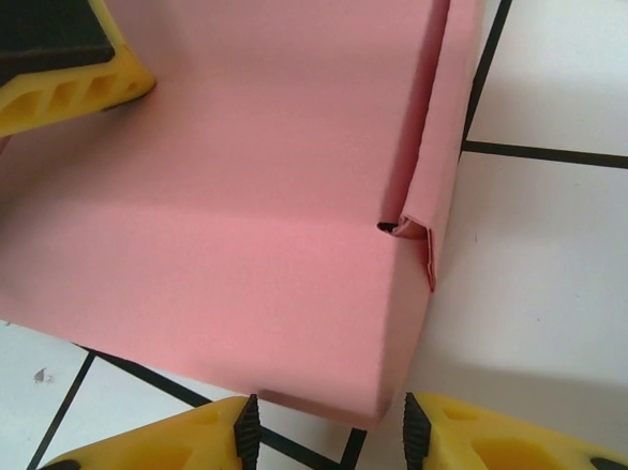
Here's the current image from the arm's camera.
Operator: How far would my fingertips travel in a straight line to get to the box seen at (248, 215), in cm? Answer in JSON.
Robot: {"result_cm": 5.1}
